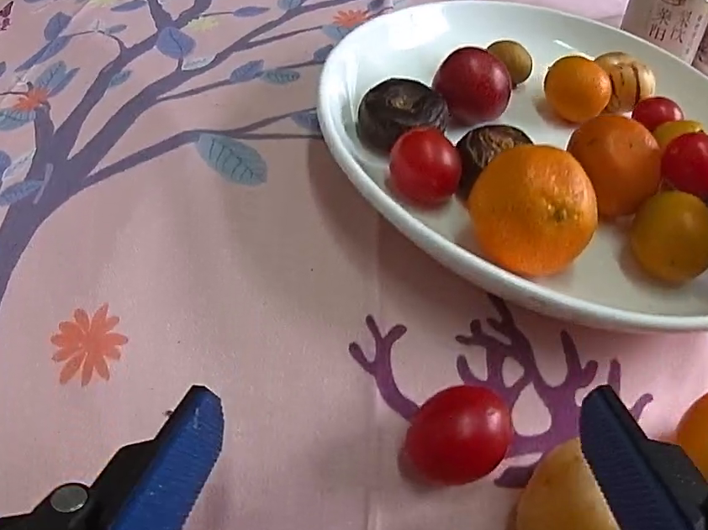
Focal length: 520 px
Imagine arms parked at each side of the frame. Which arm, left or right, would need to stretch more to reach the yellow fruit at pixel 566,511?
left
If someone pokes the right side of the red tomato at pixel 457,432 from the camera's perspective, does it slide closer or farther with respect to the yellow fruit at pixel 566,511?
farther
